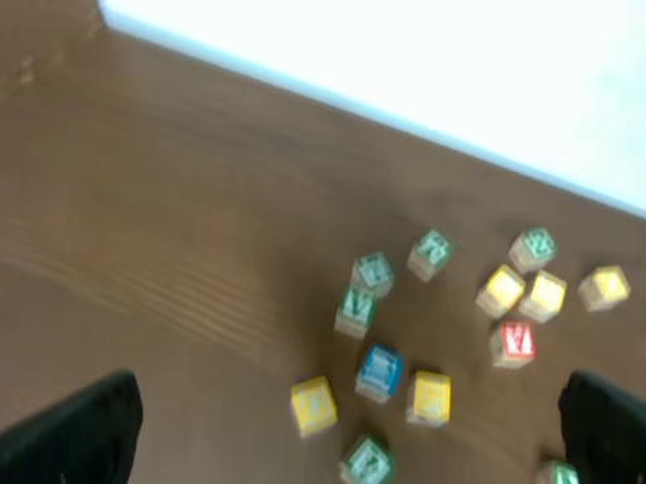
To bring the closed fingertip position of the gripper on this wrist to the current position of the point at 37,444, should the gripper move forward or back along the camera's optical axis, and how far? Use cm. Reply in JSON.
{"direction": "back", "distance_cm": 2.8}

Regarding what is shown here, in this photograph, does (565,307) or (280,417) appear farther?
(565,307)

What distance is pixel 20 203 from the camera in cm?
46.2

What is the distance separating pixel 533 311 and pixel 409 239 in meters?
0.146

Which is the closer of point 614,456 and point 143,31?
point 614,456

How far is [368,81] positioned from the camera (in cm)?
54.1

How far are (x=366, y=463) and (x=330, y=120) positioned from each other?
40.5 centimetres

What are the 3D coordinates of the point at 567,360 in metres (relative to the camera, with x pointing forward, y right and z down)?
(0.419, 0.243, 0.118)

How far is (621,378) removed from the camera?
1.355 ft

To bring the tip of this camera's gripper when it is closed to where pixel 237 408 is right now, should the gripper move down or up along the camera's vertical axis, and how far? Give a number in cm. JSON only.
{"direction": "down", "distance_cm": 10.7}

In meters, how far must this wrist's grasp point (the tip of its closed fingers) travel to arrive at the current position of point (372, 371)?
0.286

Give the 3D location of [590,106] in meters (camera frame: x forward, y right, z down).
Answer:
(0.452, 0.288, -0.146)

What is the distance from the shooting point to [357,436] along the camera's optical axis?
36.9cm

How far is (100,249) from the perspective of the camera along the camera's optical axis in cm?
44.2

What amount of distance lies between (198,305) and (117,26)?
17.94 inches

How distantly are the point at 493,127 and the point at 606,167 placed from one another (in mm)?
141

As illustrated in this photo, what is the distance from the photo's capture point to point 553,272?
0.472 metres

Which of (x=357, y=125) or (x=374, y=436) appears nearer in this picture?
(x=374, y=436)

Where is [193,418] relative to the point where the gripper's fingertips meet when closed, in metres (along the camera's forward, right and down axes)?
(0.271, -0.111, 0.113)

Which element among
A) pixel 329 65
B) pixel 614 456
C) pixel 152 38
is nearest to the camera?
pixel 614 456

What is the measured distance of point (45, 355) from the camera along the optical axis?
0.383 metres

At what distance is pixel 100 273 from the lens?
0.428 meters

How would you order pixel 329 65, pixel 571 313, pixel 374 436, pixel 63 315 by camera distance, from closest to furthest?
pixel 374 436
pixel 63 315
pixel 571 313
pixel 329 65

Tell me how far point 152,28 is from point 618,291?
0.666 metres

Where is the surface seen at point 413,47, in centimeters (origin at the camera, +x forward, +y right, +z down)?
(48.2, 10.2, -21.8)

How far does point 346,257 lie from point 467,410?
18.7 cm

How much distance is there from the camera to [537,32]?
418mm
